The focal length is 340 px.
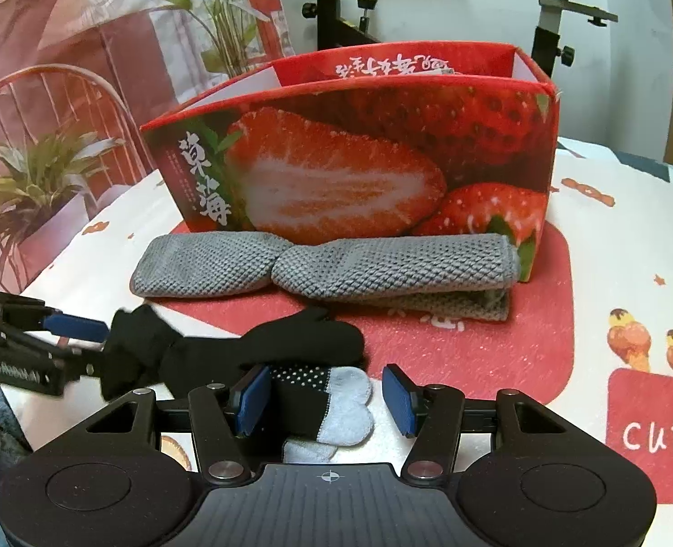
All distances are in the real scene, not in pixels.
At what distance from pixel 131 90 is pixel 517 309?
2.099ft

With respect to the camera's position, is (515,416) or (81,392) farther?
(81,392)

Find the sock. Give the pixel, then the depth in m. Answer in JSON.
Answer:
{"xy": [297, 342], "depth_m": 0.165}

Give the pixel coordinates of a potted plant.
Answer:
(35, 179)

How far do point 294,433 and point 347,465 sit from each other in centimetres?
9.4

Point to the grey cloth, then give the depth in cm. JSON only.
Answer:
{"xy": [342, 269], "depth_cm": 20.0}

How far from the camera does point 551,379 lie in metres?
0.147

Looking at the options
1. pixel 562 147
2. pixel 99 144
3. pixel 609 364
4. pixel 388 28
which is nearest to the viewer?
pixel 609 364

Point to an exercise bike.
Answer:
(549,21)

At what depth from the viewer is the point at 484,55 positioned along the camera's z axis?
274mm

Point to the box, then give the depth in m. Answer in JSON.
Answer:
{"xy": [342, 165], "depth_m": 0.195}

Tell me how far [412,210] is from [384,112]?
6.2 cm

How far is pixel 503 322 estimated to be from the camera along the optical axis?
0.182 meters

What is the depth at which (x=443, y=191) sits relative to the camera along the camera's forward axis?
18.0 centimetres

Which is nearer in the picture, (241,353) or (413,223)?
(241,353)

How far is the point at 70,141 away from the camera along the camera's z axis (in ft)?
1.246

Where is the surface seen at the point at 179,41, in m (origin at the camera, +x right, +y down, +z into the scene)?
(-0.301, -0.459, 0.493)

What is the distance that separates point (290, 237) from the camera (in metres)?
0.260

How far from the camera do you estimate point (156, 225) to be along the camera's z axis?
1.213 feet

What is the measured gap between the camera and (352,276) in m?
0.191

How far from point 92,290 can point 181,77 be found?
465mm

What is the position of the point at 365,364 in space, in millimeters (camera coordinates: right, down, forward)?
(16, 50, 182)
